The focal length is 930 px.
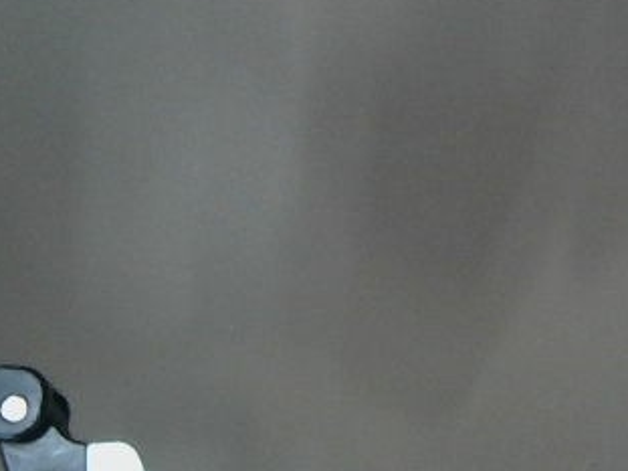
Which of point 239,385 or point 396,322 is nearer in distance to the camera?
point 396,322

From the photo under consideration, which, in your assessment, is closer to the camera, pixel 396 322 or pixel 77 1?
pixel 396 322

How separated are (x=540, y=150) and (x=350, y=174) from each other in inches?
2.65

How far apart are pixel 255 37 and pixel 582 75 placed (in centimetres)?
11.8

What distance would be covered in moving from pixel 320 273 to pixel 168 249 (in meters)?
0.074

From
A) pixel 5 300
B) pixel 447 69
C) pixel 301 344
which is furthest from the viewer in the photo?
pixel 5 300

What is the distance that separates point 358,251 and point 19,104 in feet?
0.601

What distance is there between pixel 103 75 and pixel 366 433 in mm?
171

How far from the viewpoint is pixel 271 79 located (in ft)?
1.036

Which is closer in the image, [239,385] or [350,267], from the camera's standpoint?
[350,267]

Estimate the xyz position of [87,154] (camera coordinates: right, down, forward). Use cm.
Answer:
(-9.1, -3.3, 38.2)

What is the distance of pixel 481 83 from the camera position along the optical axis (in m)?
0.266

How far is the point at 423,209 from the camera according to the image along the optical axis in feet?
0.936

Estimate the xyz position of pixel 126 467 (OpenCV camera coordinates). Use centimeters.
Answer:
(-3.6, 4.5, 18.2)

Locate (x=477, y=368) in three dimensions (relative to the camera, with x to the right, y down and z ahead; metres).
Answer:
(0.050, 0.041, 0.282)

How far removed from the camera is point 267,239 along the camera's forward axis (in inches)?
12.91

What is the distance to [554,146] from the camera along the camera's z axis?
255 mm

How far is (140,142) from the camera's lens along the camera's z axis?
36.1 centimetres

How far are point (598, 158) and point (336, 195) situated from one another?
91 millimetres

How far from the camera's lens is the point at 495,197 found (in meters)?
0.269

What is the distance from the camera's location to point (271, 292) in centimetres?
33.1

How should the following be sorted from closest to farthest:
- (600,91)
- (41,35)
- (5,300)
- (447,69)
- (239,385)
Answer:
1. (600,91)
2. (447,69)
3. (239,385)
4. (41,35)
5. (5,300)

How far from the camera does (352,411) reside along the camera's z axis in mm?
316
